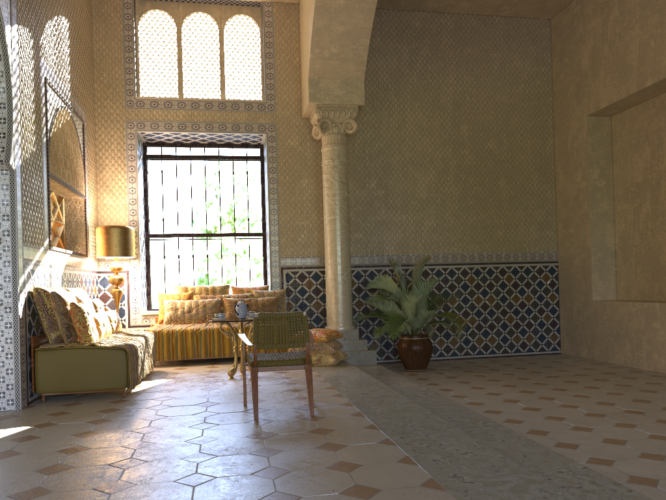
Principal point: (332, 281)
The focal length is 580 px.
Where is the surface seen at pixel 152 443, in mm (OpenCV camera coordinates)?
(-1768, 1581, 5643)

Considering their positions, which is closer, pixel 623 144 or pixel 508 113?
pixel 623 144

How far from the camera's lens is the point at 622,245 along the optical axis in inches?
508

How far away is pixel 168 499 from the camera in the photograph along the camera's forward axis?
4.13m

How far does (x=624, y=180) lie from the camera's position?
1281 cm

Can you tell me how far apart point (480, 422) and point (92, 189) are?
9.22m

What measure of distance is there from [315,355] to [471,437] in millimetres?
5476

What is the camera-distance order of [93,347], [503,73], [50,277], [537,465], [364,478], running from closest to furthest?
[364,478] < [537,465] < [93,347] < [50,277] < [503,73]

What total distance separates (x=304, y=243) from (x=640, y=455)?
8.58m

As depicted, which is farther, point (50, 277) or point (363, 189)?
point (363, 189)

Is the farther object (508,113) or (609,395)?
(508,113)

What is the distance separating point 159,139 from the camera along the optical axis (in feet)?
43.6

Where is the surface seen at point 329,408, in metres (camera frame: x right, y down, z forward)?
(-0.04, 1.54, 7.02)

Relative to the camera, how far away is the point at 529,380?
35.1 feet

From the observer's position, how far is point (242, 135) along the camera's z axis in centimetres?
1314

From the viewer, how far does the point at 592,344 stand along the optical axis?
43.0 feet

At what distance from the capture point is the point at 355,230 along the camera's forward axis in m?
13.4

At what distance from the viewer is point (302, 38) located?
41.8ft

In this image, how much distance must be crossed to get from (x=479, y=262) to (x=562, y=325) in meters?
2.65

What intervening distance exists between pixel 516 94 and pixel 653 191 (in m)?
4.14

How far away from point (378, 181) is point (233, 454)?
30.9 feet

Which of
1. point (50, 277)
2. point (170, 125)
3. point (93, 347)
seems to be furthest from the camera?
point (170, 125)

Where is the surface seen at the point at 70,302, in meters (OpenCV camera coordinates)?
(-3.65, 0.28, 8.00)
